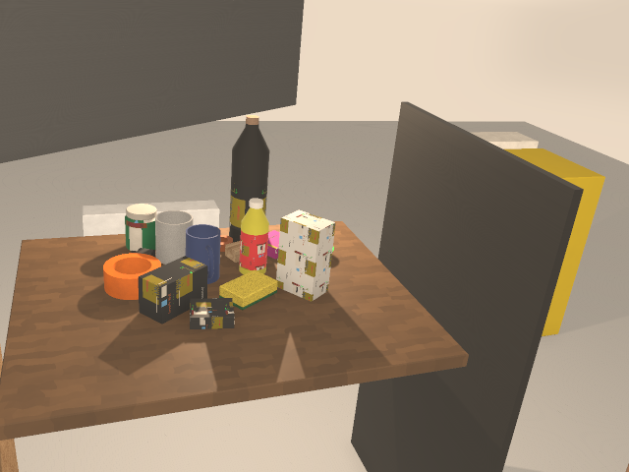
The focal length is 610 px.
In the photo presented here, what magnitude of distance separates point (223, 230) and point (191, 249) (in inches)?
11.57

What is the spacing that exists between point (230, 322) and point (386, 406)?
831 mm

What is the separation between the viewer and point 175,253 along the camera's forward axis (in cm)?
136.6

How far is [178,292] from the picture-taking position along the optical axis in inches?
46.12

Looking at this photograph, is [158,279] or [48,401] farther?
[158,279]

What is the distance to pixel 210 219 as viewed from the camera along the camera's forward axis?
2.888 metres

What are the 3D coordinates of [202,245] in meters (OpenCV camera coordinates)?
(-0.232, 0.019, 1.273)

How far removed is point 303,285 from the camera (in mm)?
1285

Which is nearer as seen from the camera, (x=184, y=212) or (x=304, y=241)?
(x=304, y=241)

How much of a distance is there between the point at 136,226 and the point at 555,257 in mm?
884

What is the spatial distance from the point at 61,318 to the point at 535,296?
0.900 metres

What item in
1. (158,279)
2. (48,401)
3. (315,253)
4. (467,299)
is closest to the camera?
(48,401)

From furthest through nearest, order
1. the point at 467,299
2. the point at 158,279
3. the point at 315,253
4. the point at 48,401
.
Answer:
the point at 467,299
the point at 315,253
the point at 158,279
the point at 48,401

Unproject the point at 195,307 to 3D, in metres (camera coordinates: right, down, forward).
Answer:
(-0.229, 0.137, 1.177)

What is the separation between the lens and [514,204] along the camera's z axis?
1217 millimetres

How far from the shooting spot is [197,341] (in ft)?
3.676

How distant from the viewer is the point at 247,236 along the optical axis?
1.327 metres

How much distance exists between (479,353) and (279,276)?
0.476 metres

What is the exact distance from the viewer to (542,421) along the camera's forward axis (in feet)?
7.522

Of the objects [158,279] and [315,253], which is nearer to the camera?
[158,279]

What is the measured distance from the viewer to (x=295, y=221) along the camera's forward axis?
1252mm

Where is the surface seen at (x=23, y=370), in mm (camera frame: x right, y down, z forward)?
(-477, 220, 1004)

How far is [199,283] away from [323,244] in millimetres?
263
